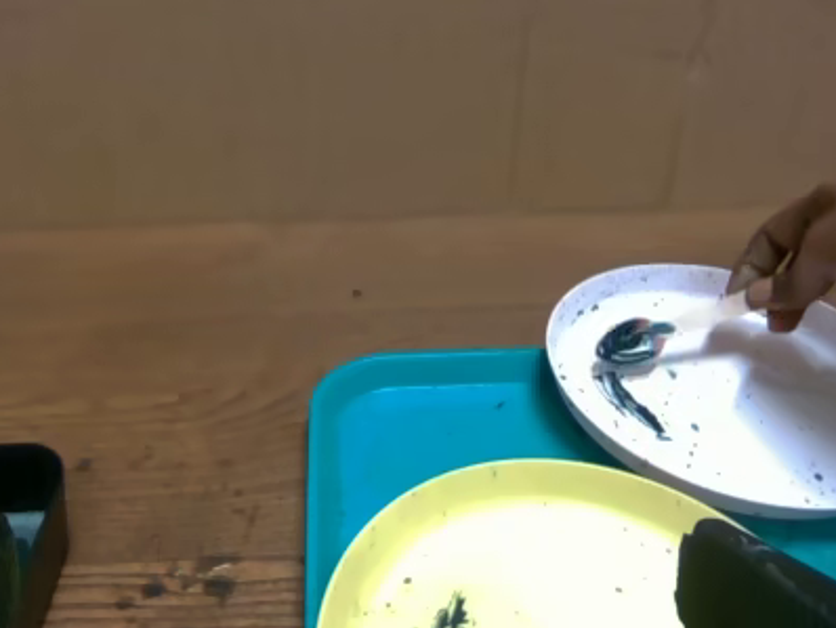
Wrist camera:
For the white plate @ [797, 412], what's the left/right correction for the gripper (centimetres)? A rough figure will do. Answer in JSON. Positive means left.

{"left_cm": -24}

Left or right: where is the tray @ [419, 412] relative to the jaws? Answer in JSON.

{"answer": "right"}

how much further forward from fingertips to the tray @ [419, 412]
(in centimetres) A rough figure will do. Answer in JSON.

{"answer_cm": 24}

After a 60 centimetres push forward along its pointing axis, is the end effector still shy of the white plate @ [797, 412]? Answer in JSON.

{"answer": false}

